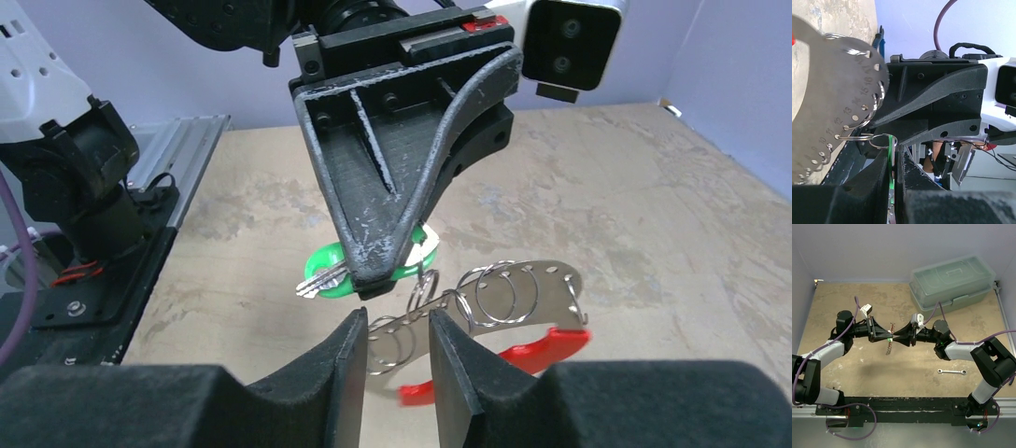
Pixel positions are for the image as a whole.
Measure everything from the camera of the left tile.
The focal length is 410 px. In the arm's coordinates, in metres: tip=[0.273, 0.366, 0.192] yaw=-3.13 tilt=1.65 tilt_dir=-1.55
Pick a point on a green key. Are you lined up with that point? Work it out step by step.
Green key: at (329, 276)
Spot straight below the gripper: (397, 328)
Gap right in the picture ≈ -0.023 m
Gap up in the picture ≈ 0.007 m
Picture right, in the arm's axes = (cos(yaw), sin(yaw)) = (cos(-3.13), sin(-3.13)) = (-1.000, -0.012)
Picture up, in the arm's axes = (-sin(yaw), cos(yaw)) = (0.012, -1.000)
Move = gap right × picture right + gap up × picture up = -0.023 × (-1.000, -0.012) + 0.007 × (0.012, -1.000) = (0.023, -0.007) m
New position = tip + move = (0.273, 0.366) + (0.023, -0.007) = (0.296, 0.359) m
Length of the move = √(0.023² + (-0.007)²) = 0.024 m
Lined up (within 0.02 m)? 0.024 ≥ 0.02, so no
